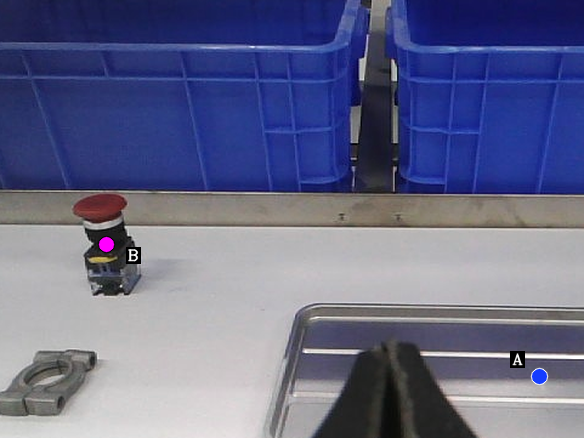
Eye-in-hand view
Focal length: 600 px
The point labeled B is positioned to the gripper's left.
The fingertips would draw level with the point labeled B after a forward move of 13.5 inches.
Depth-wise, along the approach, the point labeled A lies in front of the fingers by 9.5 inches.
